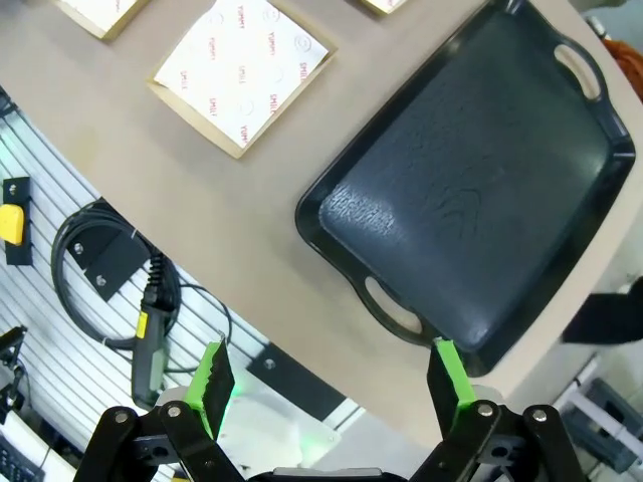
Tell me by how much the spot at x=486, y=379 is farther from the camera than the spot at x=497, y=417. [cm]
32.4 cm

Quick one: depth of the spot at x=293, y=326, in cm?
37.5 cm

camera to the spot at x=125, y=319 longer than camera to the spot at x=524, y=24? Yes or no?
yes

